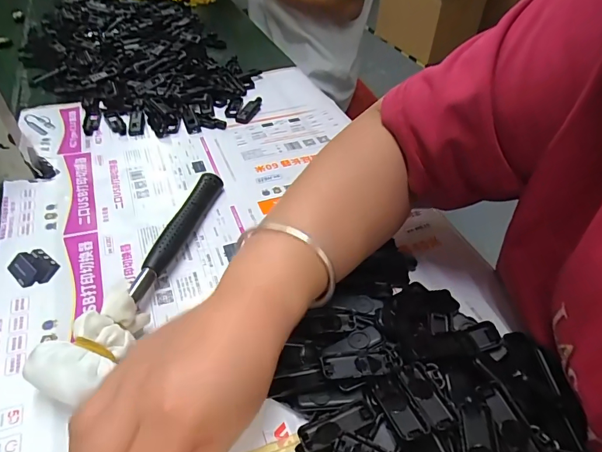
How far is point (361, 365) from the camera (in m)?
0.261
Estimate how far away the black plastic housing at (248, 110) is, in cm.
52.9
